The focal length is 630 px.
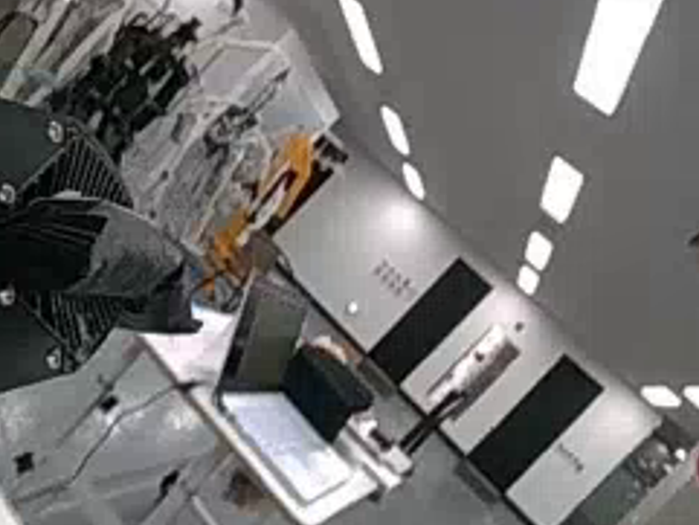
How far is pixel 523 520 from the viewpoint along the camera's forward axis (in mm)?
9334

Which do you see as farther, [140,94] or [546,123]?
[546,123]

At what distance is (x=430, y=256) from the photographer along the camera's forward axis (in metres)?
9.37

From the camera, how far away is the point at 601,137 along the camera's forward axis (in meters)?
4.08

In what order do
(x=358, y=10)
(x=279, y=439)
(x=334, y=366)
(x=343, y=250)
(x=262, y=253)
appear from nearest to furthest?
(x=279, y=439)
(x=334, y=366)
(x=262, y=253)
(x=358, y=10)
(x=343, y=250)

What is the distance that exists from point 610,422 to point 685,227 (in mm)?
6059

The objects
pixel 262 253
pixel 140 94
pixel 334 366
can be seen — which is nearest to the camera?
pixel 334 366

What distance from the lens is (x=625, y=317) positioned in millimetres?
6916

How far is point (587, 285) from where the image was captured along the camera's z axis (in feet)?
23.12

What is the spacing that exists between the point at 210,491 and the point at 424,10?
3628 millimetres

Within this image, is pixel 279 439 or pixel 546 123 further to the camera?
pixel 546 123

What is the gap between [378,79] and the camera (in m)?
6.79

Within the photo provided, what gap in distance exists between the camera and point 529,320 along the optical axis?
9.56 metres

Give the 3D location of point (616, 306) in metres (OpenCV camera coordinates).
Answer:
(2.844, 0.461, 6.833)

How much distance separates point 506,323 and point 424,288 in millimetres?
1355

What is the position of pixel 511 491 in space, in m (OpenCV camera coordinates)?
(2.356, 3.339, 9.358)

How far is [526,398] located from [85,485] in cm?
896.5

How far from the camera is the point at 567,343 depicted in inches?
376.17

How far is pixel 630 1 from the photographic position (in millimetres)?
2677

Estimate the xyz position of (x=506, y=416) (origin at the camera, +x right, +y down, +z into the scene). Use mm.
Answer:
(2300, 2266, 9453)

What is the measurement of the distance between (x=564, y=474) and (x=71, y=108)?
8654 millimetres

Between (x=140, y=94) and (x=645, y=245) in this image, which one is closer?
(x=140, y=94)

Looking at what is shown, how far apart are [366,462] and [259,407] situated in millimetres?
422
